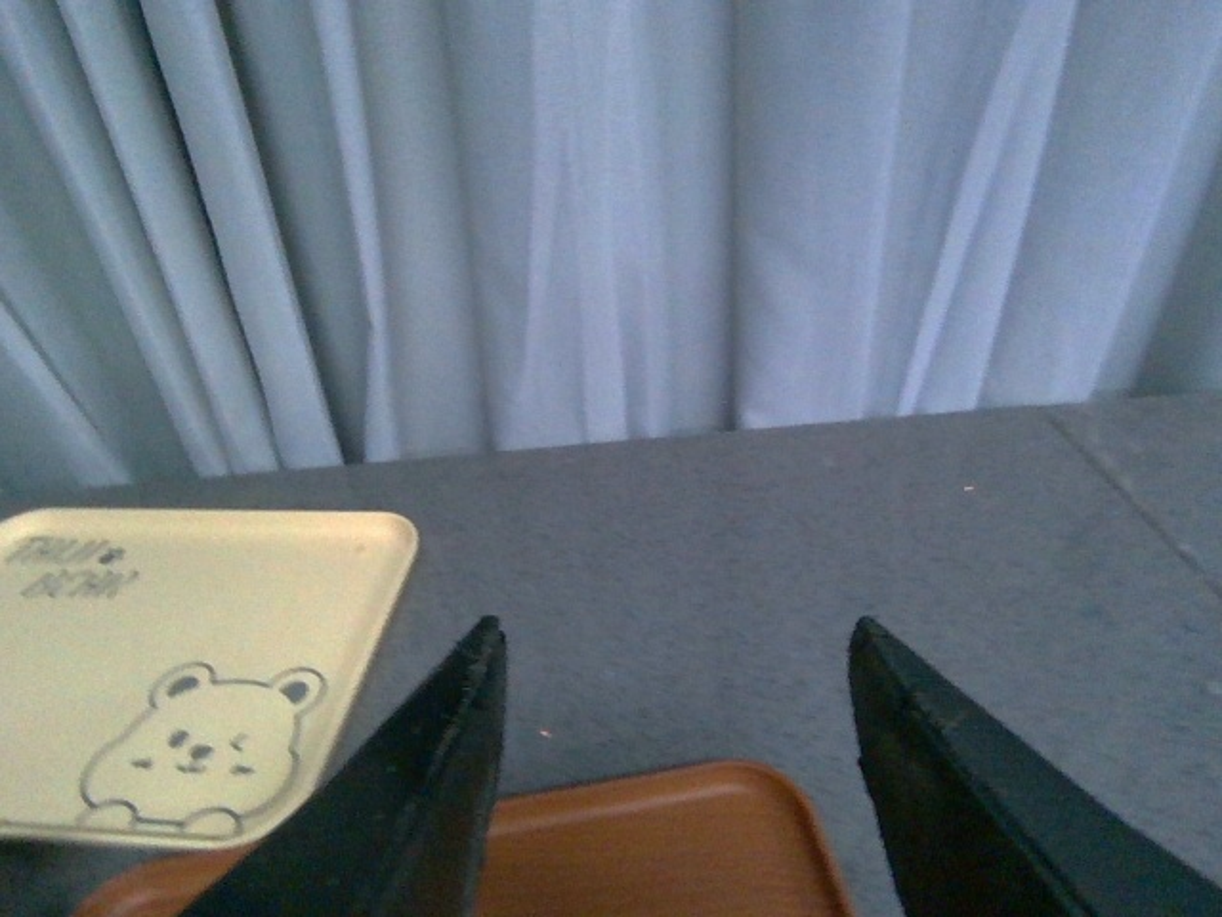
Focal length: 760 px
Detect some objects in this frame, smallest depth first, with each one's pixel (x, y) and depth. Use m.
brown plastic tray: [718, 839], 0.314 m
cream bear tray: [170, 679], 0.407 m
white curtain: [239, 235], 0.462 m

